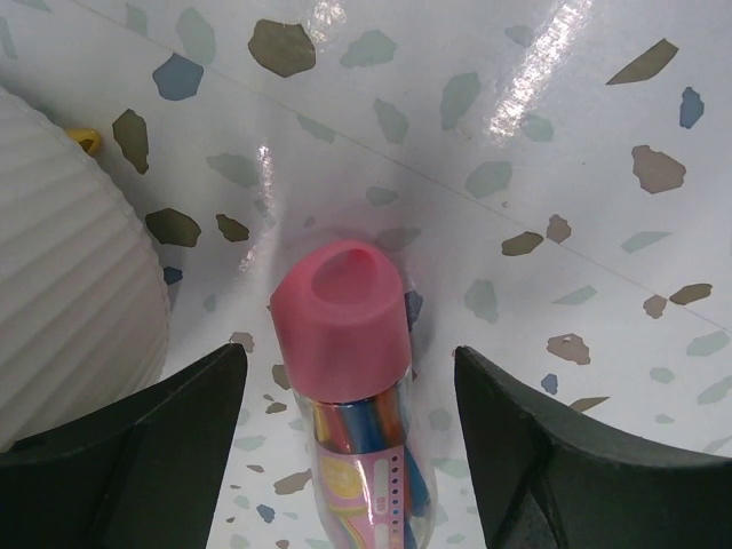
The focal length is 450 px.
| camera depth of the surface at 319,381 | 13.3 cm |
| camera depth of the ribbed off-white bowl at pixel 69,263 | 10.1 cm |
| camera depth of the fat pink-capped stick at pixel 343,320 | 12.5 cm |
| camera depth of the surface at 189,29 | 12.4 cm |
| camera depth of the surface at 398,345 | 13.6 cm |
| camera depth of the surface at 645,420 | 19.2 cm |
